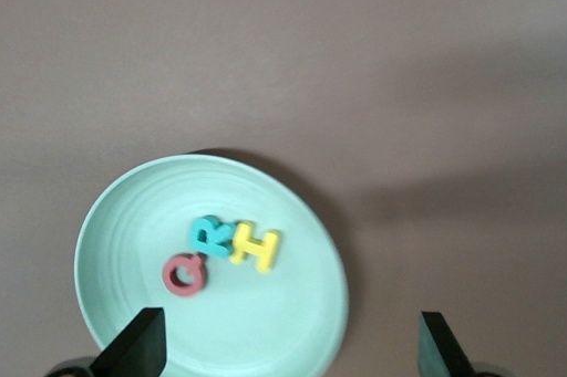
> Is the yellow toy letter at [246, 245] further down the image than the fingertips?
No.
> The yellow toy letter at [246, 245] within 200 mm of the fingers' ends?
Yes.
